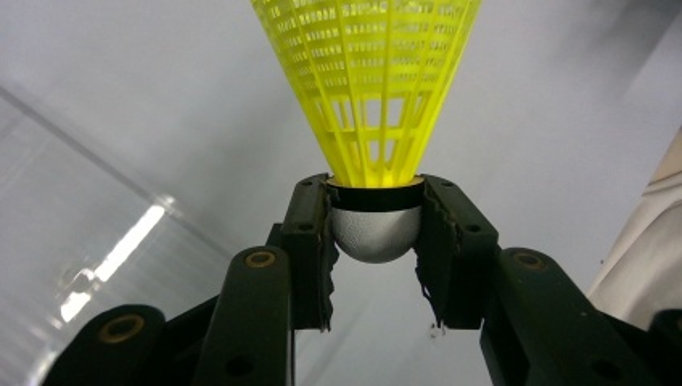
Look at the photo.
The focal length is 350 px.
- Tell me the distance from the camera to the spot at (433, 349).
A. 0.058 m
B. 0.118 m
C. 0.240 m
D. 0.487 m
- C
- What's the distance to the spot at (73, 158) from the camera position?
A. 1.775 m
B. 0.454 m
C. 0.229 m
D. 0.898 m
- C
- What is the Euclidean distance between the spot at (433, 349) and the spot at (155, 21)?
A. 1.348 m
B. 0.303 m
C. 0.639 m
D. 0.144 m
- B
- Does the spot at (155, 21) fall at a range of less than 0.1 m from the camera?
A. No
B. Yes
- A
